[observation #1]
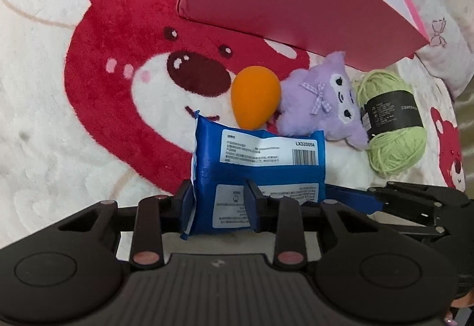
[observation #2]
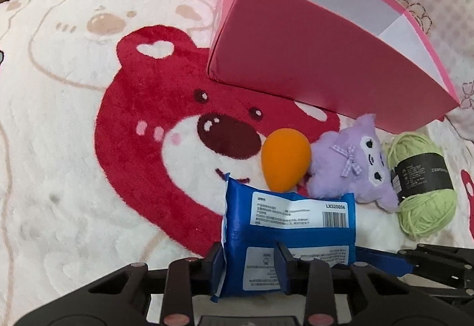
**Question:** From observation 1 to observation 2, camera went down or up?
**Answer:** up

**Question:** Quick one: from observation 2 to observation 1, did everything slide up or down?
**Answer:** up

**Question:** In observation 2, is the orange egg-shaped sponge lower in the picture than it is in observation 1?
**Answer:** yes

